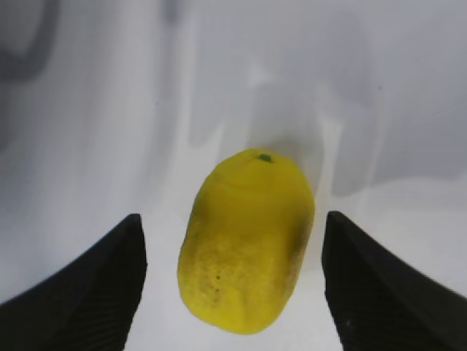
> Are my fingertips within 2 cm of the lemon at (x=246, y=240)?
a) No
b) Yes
b
